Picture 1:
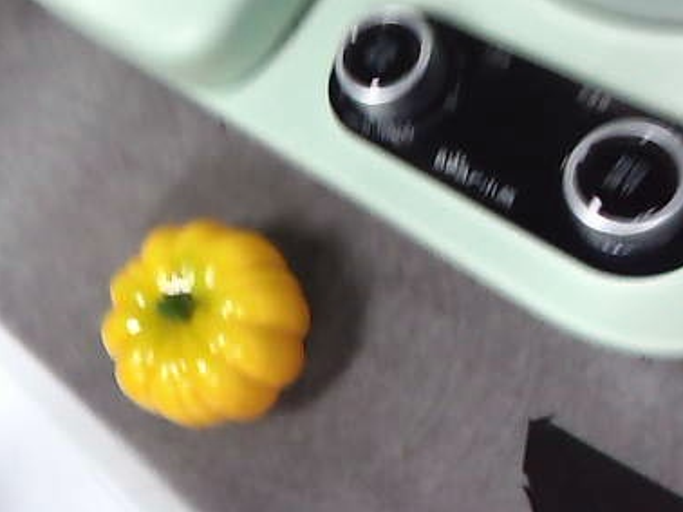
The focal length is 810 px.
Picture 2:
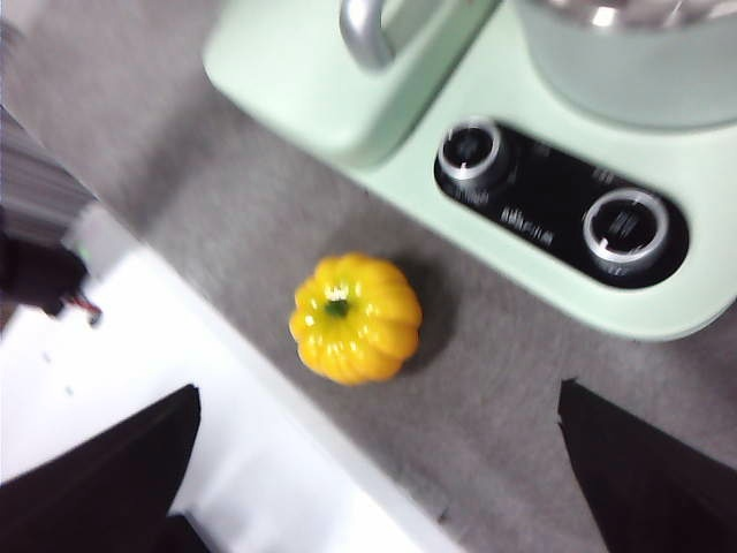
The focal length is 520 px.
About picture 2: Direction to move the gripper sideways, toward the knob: right.
